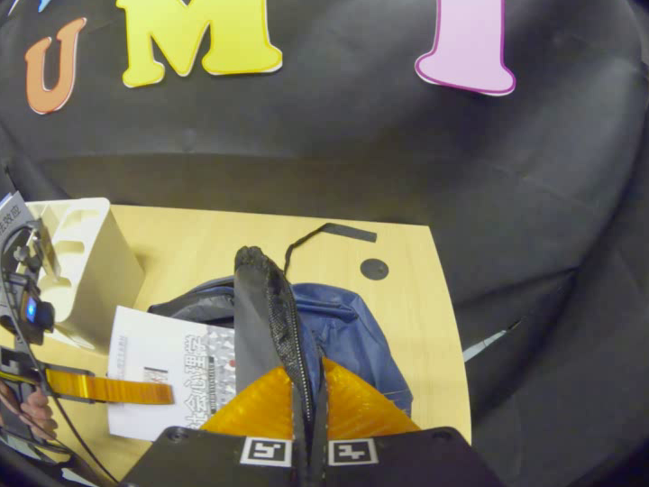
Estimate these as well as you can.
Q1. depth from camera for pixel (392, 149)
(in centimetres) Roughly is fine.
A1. roughly 50 cm

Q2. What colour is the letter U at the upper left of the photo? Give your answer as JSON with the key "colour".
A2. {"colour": "orange"}

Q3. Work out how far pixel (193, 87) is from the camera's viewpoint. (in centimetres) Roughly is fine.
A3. roughly 45 cm

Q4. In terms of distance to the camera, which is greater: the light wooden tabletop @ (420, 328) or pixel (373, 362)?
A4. the light wooden tabletop @ (420, 328)

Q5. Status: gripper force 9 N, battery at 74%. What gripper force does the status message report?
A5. 9 N

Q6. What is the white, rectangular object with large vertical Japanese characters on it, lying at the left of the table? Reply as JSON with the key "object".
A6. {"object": "book"}

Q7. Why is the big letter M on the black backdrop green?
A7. The letter M isn't green; it is yellow.

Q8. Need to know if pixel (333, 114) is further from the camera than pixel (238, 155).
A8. no

